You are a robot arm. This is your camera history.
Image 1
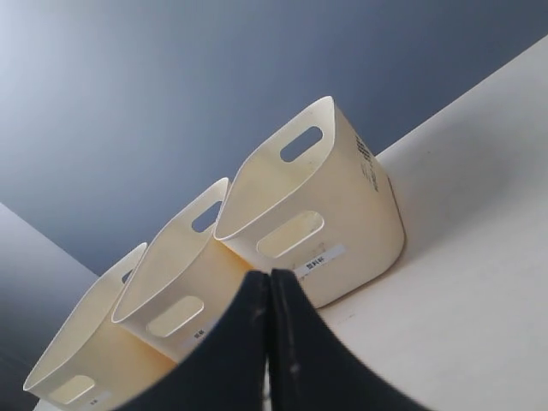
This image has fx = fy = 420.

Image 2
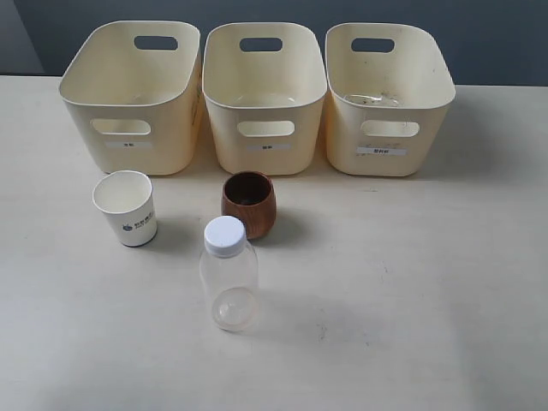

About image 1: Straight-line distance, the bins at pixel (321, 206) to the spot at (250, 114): 61.1 centimeters.
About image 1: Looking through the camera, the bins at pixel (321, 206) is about 41.1 centimeters away.
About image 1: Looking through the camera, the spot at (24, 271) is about 140.2 centimeters away.
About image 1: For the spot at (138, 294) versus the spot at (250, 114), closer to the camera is the spot at (138, 294).
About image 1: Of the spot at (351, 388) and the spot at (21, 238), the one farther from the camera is the spot at (21, 238).
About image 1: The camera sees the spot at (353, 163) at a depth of 44.5 centimeters.
